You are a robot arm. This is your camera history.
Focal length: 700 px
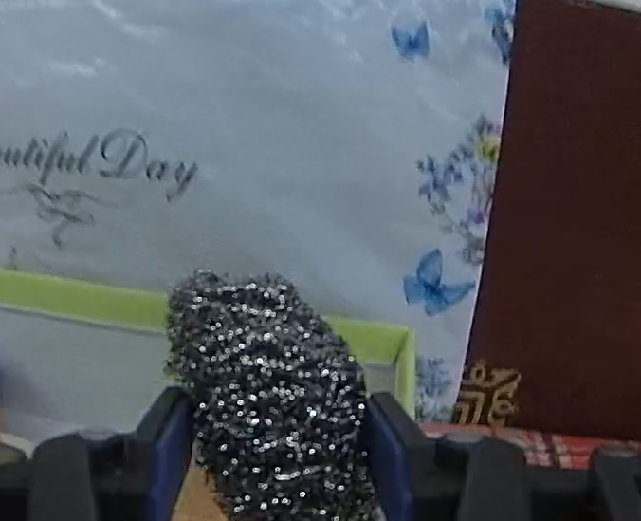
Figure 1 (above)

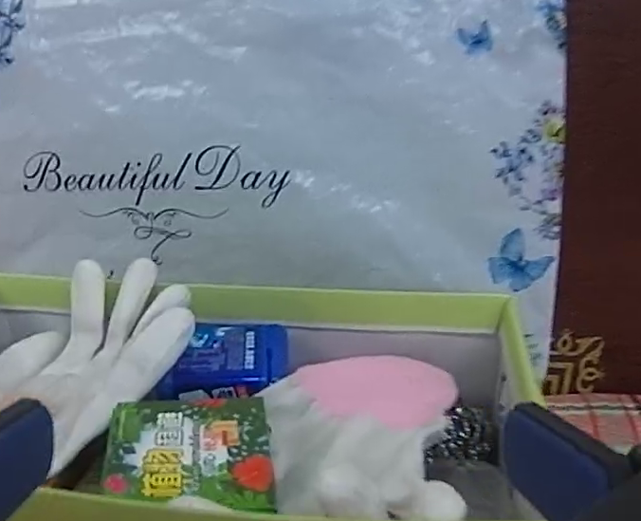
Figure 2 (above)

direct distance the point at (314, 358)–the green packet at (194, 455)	0.11 meters
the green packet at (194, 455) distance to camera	0.25 meters
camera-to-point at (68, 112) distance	0.40 meters
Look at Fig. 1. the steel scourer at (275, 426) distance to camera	0.12 meters
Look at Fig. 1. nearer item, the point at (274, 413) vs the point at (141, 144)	the point at (274, 413)
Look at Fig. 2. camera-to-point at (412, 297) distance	0.33 meters
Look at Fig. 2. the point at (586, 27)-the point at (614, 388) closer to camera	the point at (586, 27)
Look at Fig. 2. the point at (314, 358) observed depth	0.35 meters
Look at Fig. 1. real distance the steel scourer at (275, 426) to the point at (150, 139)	0.27 meters
